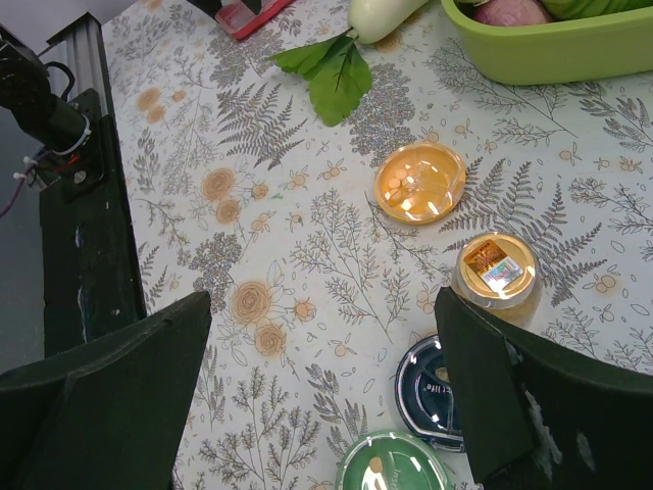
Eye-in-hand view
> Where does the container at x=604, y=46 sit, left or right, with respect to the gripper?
right
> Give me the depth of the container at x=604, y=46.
28.2 centimeters
